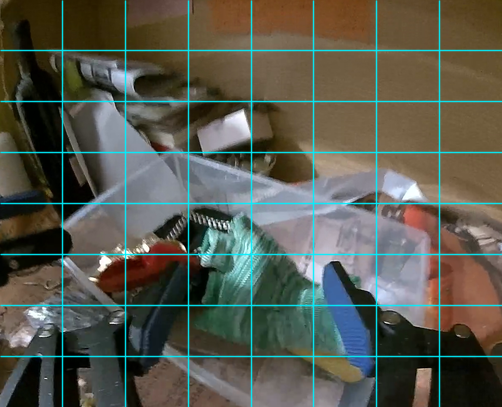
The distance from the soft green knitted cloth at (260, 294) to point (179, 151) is 17.8 cm.
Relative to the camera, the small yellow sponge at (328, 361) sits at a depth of 13.8 cm.
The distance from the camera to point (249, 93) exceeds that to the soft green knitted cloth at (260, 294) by 19.3 cm.
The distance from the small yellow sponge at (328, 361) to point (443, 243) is 22.8 cm.
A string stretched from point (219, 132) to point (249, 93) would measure 8.1 cm.
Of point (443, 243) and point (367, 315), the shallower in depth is point (367, 315).
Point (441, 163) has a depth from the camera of 25.5 cm.
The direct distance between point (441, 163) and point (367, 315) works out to 27.8 cm.
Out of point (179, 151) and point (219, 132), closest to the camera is point (179, 151).
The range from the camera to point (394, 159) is 28.7 cm.
